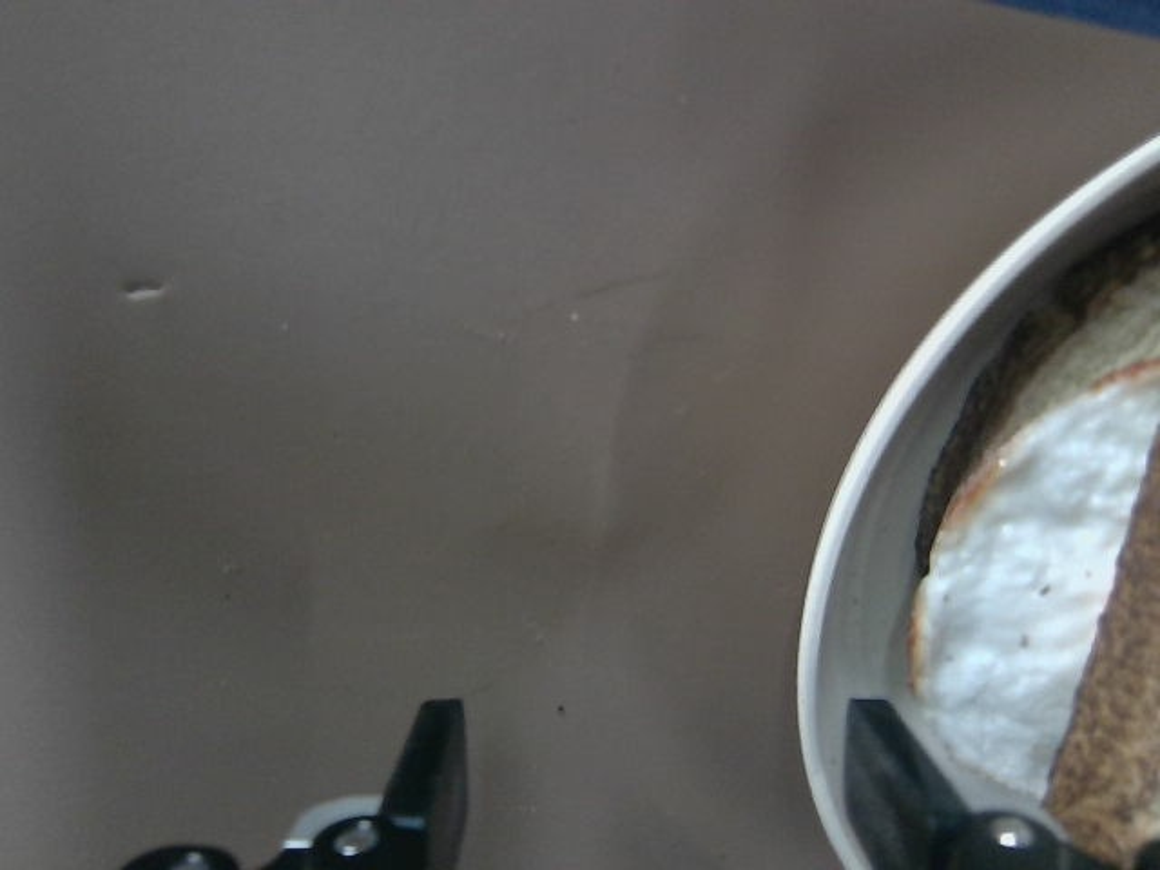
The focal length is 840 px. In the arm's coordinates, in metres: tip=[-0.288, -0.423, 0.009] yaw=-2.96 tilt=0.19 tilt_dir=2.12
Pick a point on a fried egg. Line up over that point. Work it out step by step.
Fried egg: at (1012, 593)
Where the gripper would land: (636, 677)
Gap right in the picture ~ 0.064 m
Gap up in the picture ~ 0.031 m
Picture right, in the arm's axes = (cos(yaw), sin(yaw)) = (cos(-2.96), sin(-2.96)) = (-0.984, -0.181)
Picture up, in the arm's axes = (-sin(yaw), cos(yaw)) = (0.181, -0.984)
Move = gap right * picture right + gap up * picture up = 0.064 * (-0.984, -0.181) + 0.031 * (0.181, -0.984) = (-0.057, -0.042) m
Target = tip + move = (-0.288, -0.423) + (-0.057, -0.042) = (-0.345, -0.465) m
Length of the move = sqrt((-0.057)**2 + (-0.042)**2) = 0.071 m
Lined up to begin with (within 0.02 m)? 0.071 >= 0.02, so no
